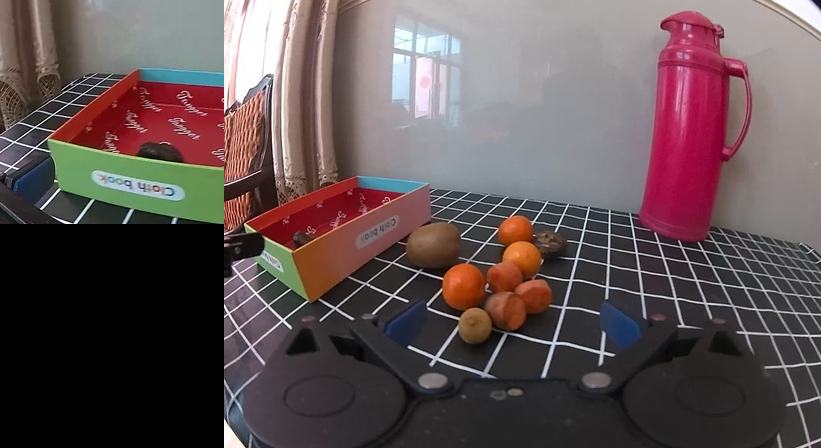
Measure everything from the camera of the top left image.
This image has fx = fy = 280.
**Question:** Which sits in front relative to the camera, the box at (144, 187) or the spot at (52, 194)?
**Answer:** the box at (144, 187)

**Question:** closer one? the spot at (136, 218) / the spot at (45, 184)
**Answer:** the spot at (45, 184)

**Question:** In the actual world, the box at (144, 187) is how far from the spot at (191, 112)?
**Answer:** 8.6 inches

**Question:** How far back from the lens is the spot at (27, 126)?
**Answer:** 16.5 inches

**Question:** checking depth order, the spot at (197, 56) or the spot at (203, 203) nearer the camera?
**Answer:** the spot at (203, 203)

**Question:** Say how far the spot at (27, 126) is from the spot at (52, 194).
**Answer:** 7.0 inches

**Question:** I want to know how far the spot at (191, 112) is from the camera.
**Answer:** 16.0 inches

